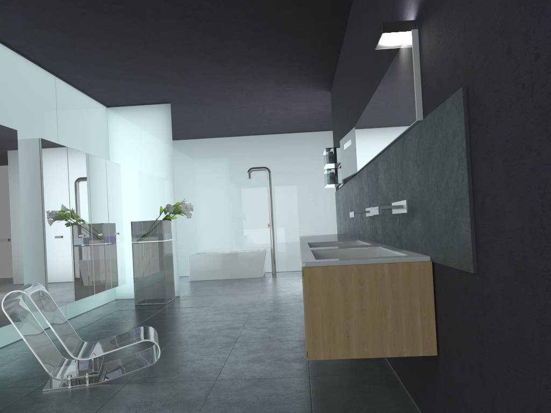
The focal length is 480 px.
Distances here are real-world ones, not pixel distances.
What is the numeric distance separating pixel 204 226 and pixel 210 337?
25.0ft

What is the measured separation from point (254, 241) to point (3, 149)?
27.0ft

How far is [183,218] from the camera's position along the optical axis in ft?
43.1

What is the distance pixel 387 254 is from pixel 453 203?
134 cm

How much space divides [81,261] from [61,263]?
1.95ft

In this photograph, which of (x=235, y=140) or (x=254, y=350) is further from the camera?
(x=235, y=140)

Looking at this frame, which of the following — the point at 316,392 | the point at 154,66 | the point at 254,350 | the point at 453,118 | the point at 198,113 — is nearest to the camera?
the point at 453,118

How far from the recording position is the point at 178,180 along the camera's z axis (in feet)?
43.2

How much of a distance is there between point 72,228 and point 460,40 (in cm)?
610

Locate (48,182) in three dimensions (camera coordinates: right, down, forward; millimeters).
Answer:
(-2970, -449, 6232)

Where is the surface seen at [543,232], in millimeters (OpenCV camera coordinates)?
(824, 47, 1469)

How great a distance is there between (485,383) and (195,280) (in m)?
10.4

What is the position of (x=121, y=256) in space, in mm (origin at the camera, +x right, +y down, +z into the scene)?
(-2795, 714, 8649)

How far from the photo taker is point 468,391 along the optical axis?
2.23 meters

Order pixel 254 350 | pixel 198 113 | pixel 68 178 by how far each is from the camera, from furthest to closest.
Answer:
pixel 198 113, pixel 68 178, pixel 254 350

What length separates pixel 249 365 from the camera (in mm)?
4457

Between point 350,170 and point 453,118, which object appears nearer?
point 453,118

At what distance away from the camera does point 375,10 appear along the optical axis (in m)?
4.04

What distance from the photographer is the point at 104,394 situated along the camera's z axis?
3879mm

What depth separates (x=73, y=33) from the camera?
588cm

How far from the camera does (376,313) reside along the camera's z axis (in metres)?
2.70

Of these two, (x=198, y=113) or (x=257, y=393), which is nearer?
(x=257, y=393)

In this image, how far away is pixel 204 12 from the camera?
18.0 feet
